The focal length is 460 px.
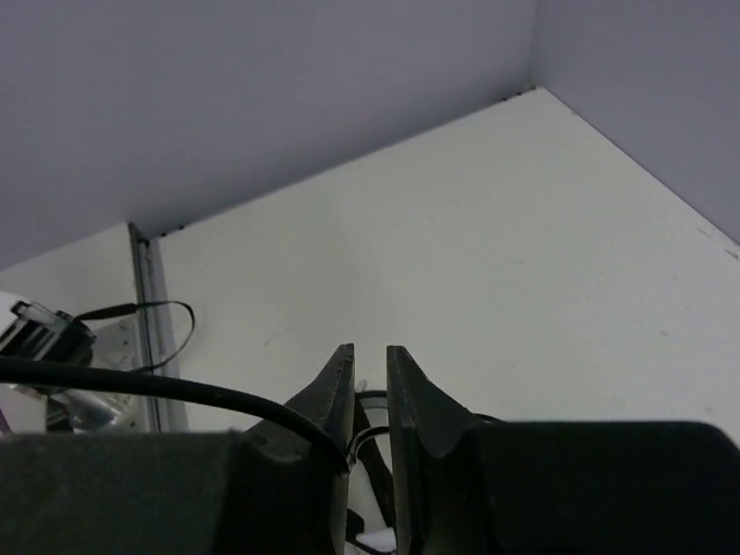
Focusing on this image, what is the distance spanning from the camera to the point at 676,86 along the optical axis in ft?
1.79

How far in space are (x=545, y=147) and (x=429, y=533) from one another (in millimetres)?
726

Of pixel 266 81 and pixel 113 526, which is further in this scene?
pixel 266 81

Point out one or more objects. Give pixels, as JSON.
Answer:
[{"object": "thin black cable", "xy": [175, 387]}]

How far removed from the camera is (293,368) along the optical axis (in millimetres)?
545

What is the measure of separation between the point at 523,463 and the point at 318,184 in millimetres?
722

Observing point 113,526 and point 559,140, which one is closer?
point 113,526

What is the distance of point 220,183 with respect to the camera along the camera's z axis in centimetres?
73.2

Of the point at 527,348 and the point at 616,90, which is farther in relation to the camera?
the point at 616,90

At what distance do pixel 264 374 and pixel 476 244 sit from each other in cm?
32.1

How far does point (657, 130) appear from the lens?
0.60m

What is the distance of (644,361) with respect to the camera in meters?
0.49

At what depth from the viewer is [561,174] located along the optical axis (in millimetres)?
663

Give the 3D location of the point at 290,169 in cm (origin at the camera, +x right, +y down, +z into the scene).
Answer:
(-14.2, -18.7, 76.1)

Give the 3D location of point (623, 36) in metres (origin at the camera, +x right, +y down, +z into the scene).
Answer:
(0.325, -0.320, 0.589)

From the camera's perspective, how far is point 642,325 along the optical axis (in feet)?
1.68

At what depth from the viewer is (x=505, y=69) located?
30.59 inches

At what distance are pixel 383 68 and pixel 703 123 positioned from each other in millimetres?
431
